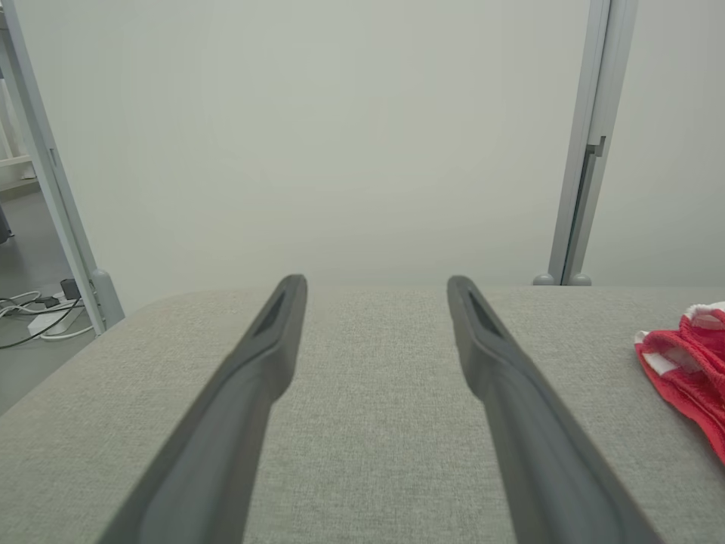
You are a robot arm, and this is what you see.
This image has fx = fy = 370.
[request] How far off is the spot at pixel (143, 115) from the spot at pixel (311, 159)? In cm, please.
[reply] I get 31.9 centimeters.
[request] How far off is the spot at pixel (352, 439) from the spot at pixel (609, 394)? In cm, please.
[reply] I get 18.6 centimeters.
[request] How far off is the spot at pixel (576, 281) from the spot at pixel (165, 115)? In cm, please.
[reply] I get 84.5 centimeters.
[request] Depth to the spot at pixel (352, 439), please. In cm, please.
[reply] Around 24.9 centimeters.
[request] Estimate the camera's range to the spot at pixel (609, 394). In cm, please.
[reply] The camera is 25.7 centimeters from the spot at pixel (609, 394).
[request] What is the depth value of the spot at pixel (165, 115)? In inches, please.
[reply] It's 27.0 inches away.
